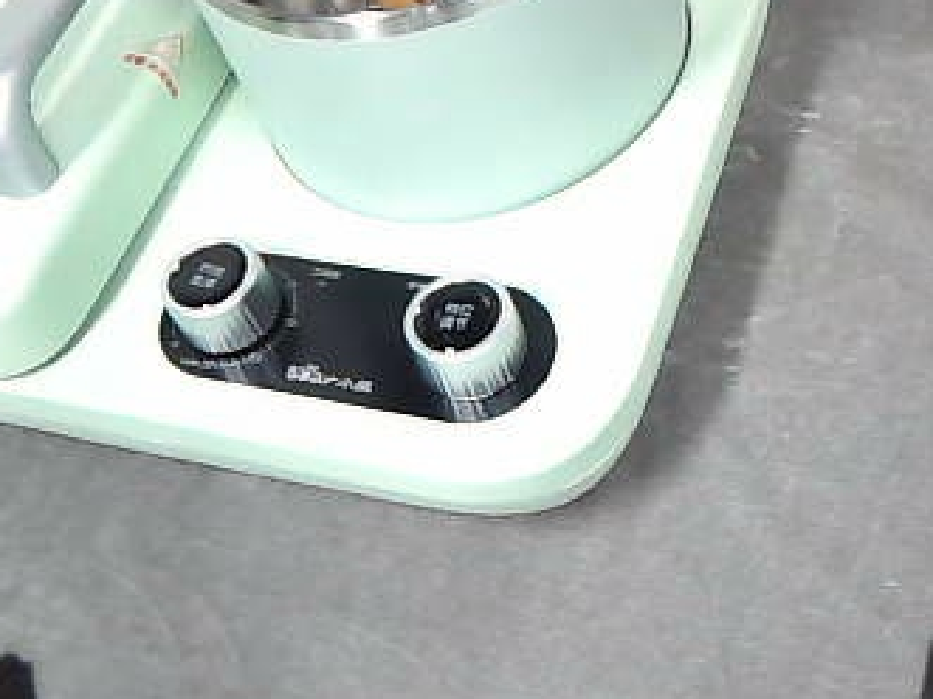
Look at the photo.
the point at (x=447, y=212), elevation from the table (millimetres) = 60
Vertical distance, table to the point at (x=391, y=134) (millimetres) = 96
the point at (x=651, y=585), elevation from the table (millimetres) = 0
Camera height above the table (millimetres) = 357
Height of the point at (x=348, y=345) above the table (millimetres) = 56
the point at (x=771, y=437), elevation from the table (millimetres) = 0
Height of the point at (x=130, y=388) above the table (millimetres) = 55
